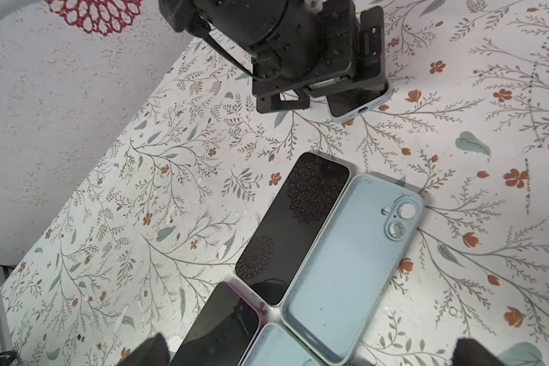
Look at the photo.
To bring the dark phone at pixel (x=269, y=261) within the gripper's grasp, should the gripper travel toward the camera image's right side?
No
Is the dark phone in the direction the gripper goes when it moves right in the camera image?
No
